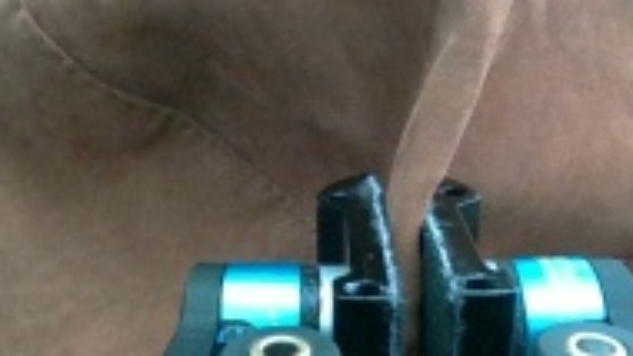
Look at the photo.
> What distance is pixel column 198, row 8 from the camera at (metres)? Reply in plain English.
Pixel column 198, row 8 lies at roughly 0.141 metres from the camera.
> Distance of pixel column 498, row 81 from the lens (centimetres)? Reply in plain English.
The range from the camera to pixel column 498, row 81 is 15.6 centimetres.
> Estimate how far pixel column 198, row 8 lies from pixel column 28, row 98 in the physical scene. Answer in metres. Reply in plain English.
Measured point to point, pixel column 28, row 98 and pixel column 198, row 8 are 0.046 metres apart.
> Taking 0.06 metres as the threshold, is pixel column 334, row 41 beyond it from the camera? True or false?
True
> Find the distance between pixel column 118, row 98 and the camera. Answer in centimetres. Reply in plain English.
Measured from the camera, pixel column 118, row 98 is 16.0 centimetres away.
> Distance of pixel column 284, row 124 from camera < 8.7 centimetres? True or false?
False
